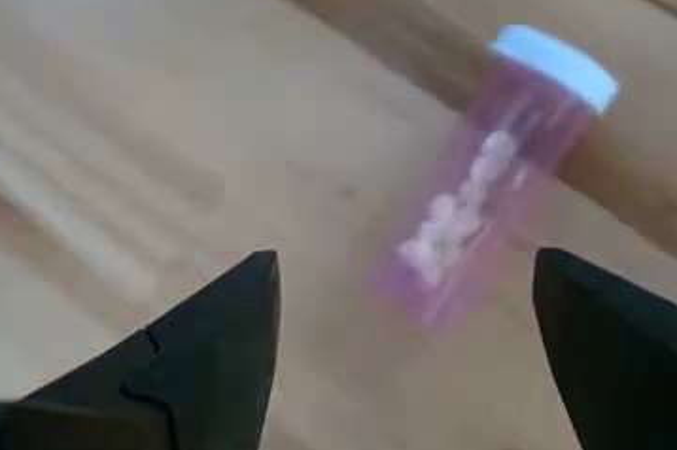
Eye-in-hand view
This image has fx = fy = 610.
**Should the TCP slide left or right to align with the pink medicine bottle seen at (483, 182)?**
right

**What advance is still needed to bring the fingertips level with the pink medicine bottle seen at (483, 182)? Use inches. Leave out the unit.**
1.6

